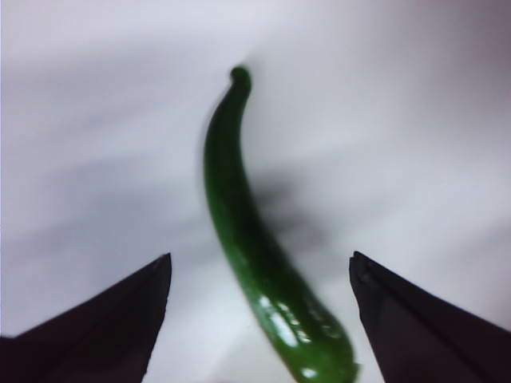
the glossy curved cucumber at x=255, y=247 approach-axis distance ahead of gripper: 0.030 m
